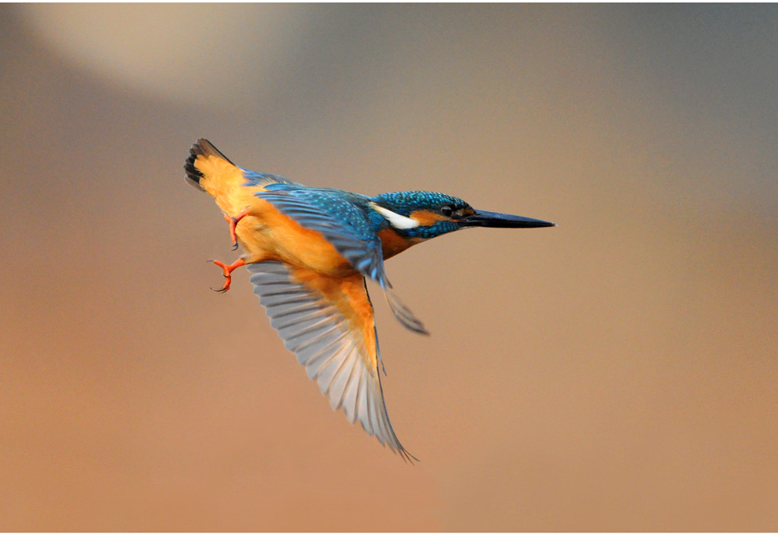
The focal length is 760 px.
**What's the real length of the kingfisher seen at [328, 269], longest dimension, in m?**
That's around 0.160 m.

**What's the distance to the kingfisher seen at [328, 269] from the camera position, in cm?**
Depth: 31.0 cm.

